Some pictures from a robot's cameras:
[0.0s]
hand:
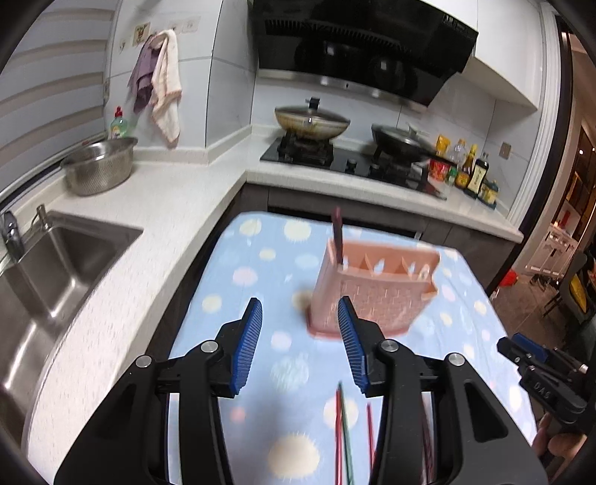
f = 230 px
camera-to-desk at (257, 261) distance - 44.0 cm
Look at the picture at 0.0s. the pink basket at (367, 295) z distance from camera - 27.1 cm
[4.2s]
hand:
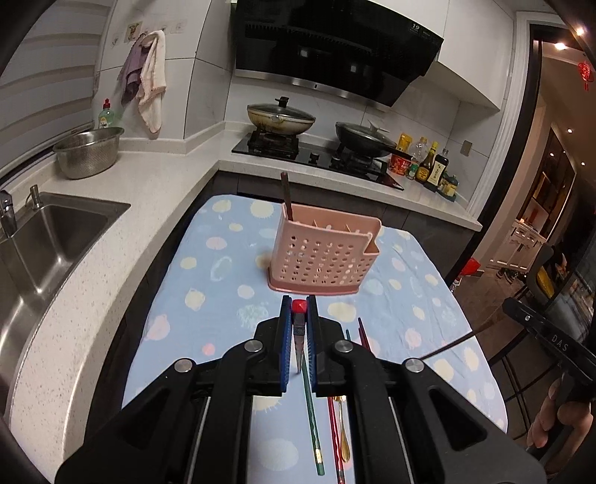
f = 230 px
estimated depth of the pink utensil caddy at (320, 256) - 36.6 cm
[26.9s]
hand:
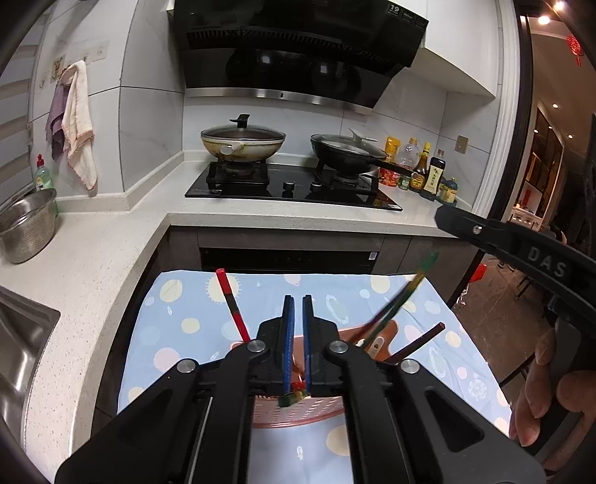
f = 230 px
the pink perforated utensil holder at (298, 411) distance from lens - 19.6 cm
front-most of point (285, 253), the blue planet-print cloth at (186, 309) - the blue planet-print cloth at (186, 309)
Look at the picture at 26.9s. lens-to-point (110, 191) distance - 47.9 cm
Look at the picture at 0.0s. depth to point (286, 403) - 23.8 cm
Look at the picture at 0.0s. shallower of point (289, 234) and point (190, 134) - point (289, 234)
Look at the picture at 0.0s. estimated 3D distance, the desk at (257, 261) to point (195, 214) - 16.4 cm
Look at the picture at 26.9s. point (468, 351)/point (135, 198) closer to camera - point (468, 351)
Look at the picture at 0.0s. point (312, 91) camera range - 99.9 cm
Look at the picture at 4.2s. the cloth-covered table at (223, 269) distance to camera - 40.8 cm
